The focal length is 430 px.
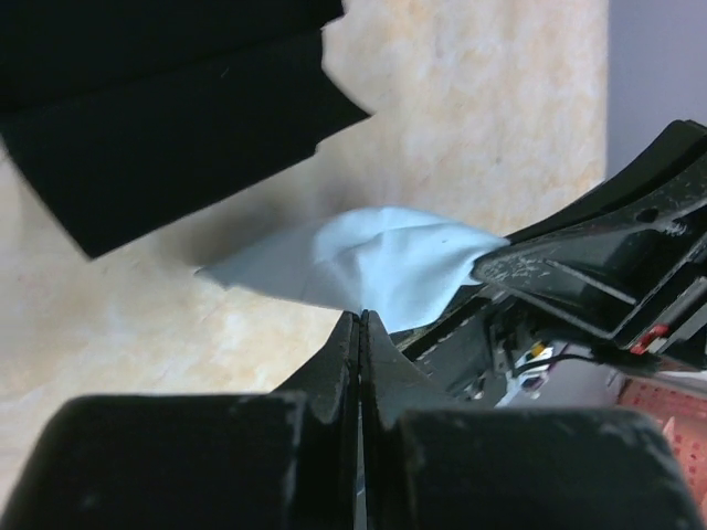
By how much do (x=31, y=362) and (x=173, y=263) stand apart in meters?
0.068

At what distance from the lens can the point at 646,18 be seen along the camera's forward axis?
1.792 feet

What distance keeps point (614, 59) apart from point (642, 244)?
0.474 m

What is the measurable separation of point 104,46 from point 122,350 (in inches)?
5.05

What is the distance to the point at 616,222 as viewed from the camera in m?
0.194

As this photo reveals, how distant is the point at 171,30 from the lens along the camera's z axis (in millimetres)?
187

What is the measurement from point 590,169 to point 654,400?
434 mm

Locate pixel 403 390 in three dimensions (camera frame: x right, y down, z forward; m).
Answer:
(0.008, 0.023, 0.081)

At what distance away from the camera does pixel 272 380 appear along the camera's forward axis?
9.96 inches

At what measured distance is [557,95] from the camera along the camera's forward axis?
0.458 m

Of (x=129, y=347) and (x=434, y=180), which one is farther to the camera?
(x=434, y=180)

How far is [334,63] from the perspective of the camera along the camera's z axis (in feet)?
0.828

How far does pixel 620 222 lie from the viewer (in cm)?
19.3

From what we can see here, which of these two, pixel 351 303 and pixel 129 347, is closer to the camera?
pixel 351 303

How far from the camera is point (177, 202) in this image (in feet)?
0.554

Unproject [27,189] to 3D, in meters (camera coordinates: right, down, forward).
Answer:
(-0.126, -0.029, 0.162)

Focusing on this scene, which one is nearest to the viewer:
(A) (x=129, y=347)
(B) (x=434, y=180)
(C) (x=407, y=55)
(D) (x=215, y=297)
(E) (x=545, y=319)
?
(A) (x=129, y=347)

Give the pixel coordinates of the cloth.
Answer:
(365, 263)
